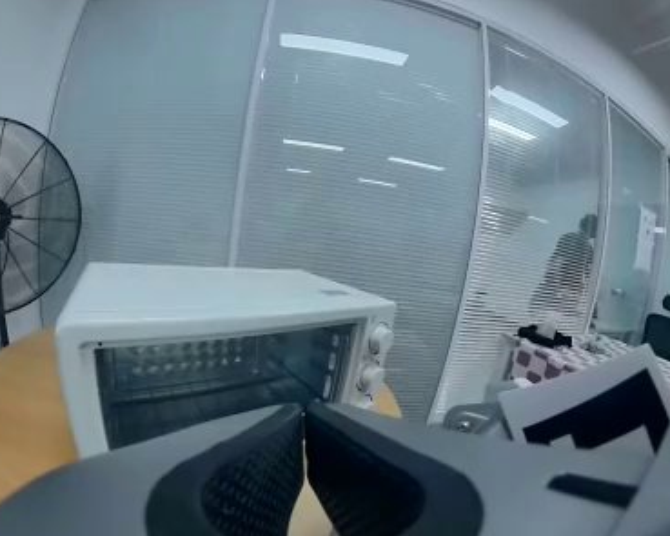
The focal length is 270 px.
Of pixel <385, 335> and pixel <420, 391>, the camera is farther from pixel <420, 391>.
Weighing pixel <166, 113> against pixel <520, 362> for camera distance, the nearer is pixel <166, 113>.
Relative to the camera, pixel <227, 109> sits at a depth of 98.6 centimetres.
